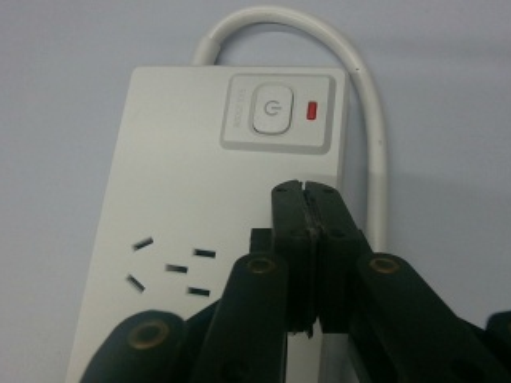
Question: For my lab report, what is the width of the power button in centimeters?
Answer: 1.3 cm

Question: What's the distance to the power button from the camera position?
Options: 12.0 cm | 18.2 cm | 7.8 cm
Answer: 12.0 cm

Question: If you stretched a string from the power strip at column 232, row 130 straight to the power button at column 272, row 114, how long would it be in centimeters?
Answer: 1.5 cm

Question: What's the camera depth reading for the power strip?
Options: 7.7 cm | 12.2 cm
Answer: 12.2 cm

